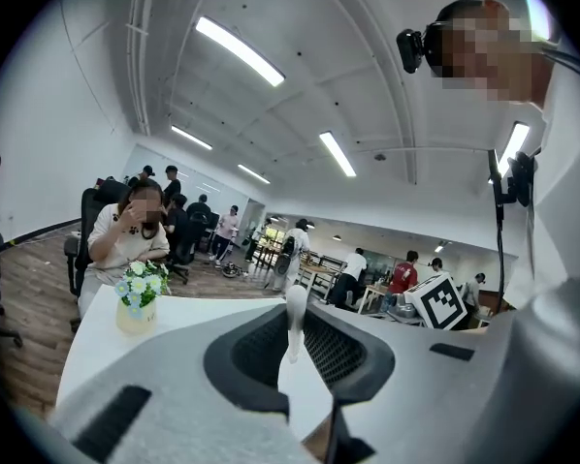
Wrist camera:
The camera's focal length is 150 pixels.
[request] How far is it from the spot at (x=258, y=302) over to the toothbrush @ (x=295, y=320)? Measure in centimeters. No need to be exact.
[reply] 73
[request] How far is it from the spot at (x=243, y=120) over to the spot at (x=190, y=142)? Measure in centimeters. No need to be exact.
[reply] 208
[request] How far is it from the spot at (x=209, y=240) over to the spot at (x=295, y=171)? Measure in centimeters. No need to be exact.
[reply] 392
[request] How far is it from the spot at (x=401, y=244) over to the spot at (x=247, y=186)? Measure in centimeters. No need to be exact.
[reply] 583
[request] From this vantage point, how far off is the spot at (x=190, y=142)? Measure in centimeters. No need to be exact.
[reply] 388
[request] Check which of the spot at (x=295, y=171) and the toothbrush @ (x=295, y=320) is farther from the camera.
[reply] spot at (x=295, y=171)
